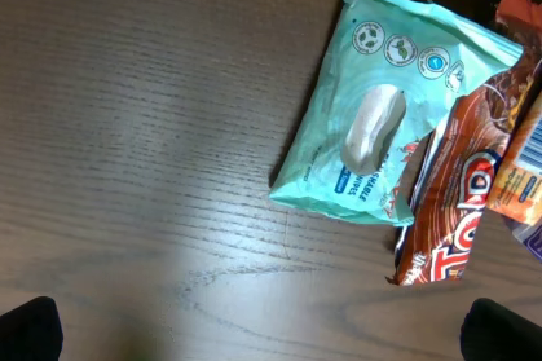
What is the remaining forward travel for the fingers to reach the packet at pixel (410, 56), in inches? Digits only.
4.4
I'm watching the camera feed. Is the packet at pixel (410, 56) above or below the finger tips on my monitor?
above
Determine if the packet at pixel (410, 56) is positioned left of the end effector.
no
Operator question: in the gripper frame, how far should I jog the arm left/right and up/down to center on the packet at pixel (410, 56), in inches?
right by 2.6 and up by 1.5
